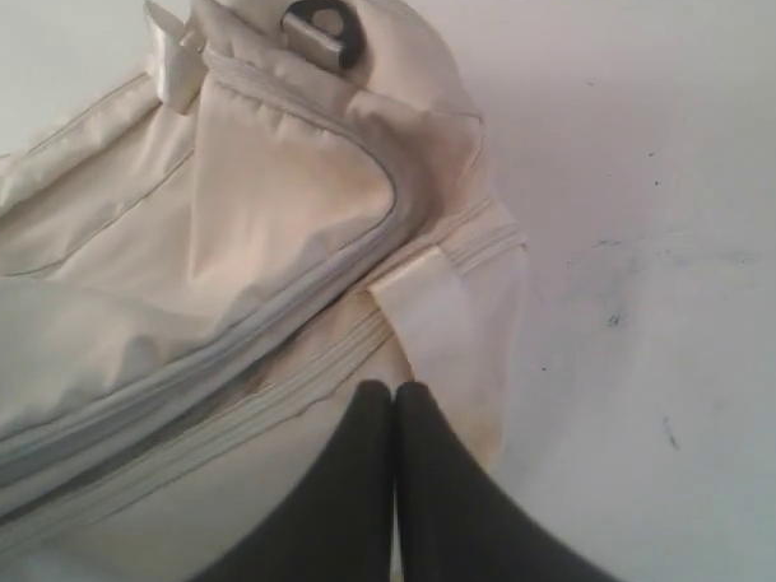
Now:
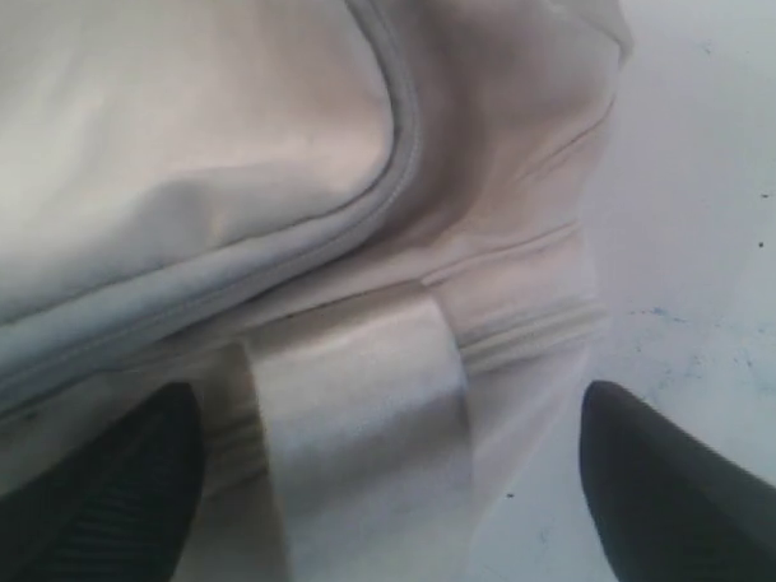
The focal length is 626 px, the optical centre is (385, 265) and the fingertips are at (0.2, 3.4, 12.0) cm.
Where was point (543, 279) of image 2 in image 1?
[481, 220]
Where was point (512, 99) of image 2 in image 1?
[441, 157]
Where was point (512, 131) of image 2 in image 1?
[448, 170]
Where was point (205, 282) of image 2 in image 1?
[336, 264]
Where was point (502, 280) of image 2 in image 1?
[462, 230]
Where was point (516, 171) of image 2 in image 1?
[455, 186]
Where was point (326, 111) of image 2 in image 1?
[362, 188]
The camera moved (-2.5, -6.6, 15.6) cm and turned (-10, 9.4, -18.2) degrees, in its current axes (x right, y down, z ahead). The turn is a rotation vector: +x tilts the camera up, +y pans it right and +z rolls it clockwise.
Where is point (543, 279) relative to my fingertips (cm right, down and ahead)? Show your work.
Match in image 1: (481, 220)
Lens distortion: small
Without the rotation = (481, 220) rotated by (10, -9.4, 18.2) degrees = (407, 127)
Shift in y = 127 − 279 = -152 px
Pixels from centre = 127 − 265 = -138 px
Depth = (focal length × move down − pixels from centre × move ahead) / shift = (626 × (-6.6) − (-138) × 15.6) / (-152) = (-4131.6 − (-2152.8)) / (-152) = -1978.8 / (-152) = 13.0 cm
Right of the camera = (x − centre x) × depth / focal length = (543 − 385) × 13.0 / 626 = 3.3 cm
Down from the camera = (y − centre y) × depth / focal length = (279 − 265) × 13.0 / 626 = 0.3 cm
From the fingertips = (right, down, depth) − fingertips = (3.3, 0.3, 13.0) − (0.2, 3.4, 12.0) = (3.1, -3.1, 1.0) cm
Between the fingers? no
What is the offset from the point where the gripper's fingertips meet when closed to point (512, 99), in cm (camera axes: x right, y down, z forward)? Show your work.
Match in image 1: (441, 157)
Lens distortion: small
Without the rotation = (441, 157) rotated by (10, -9.4, 18.2) degrees = (390, 50)
Shift in x = 390 − 512 = -122 px
Pixels from centre = 390 − 385 = 5 px
Depth = (focal length × move right − pixels from centre × move ahead) / shift = (626 × (-2.5) − 5 × 15.6) / (-122) = (-1565 − 78) / (-122) = -1643 / (-122) = 13.5 cm
Right of the camera = (x − centre x) × depth / focal length = (512 − 385) × 13.5 / 626 = 2.7 cm
Down from the camera = (y − centre y) × depth / focal length = (99 − 265) × 13.5 / 626 = -3.6 cm
From the fingertips = (right, down, depth) − fingertips = (2.7, -3.6, 13.5) − (0.2, 3.4, 12.0) = (2.5, -7.0, 1.5) cm
Between the fingers? no
